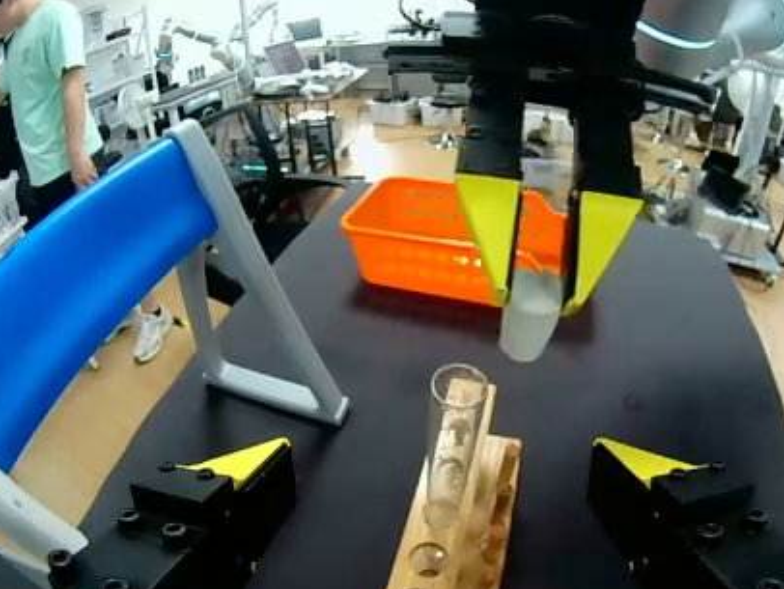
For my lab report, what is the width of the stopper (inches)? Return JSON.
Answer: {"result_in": 0.7}
